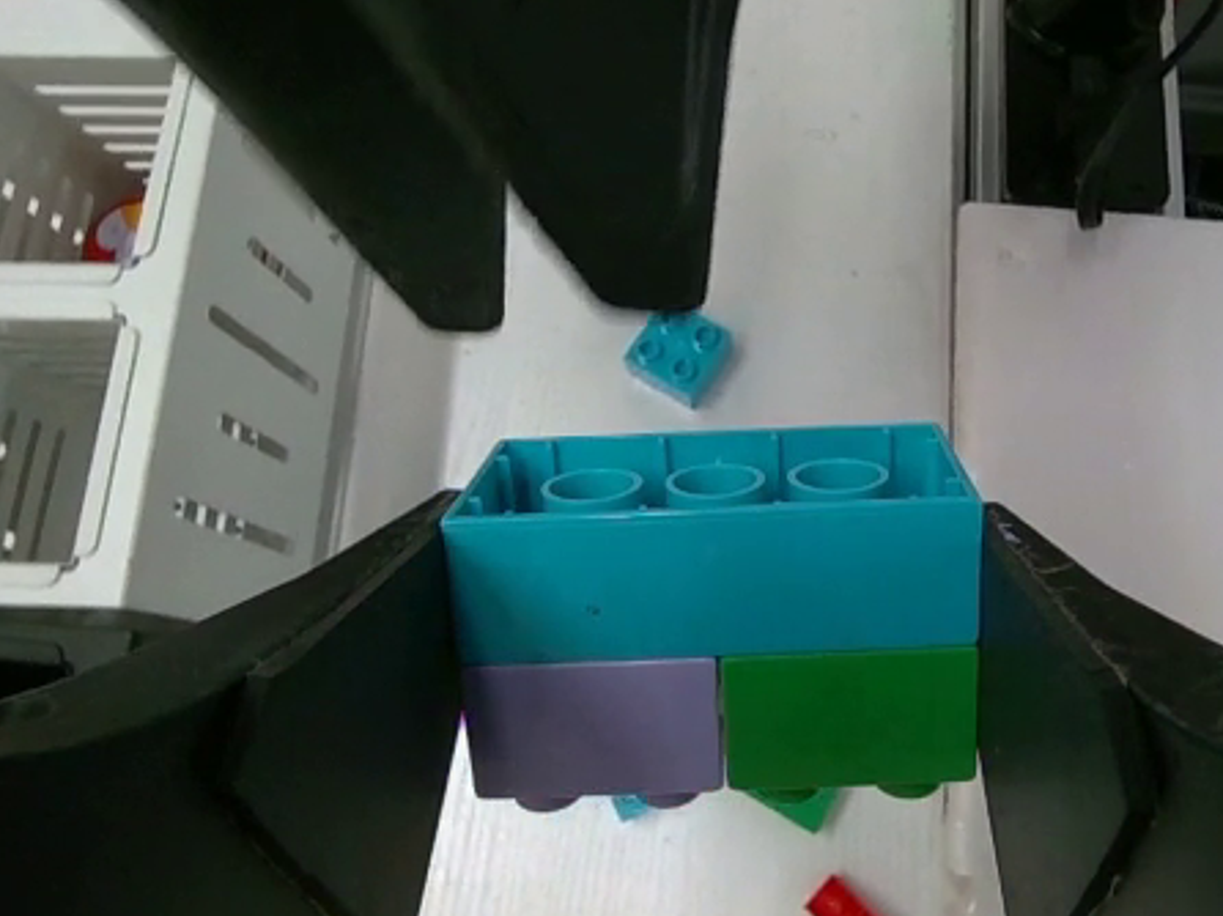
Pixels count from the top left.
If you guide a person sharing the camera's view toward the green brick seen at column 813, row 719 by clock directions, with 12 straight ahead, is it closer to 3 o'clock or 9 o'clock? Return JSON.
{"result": "3 o'clock"}
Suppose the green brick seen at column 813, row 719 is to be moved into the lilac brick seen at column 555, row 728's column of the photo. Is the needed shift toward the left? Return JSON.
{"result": "yes"}
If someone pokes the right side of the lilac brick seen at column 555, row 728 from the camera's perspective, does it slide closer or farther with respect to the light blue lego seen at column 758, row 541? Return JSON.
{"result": "farther"}
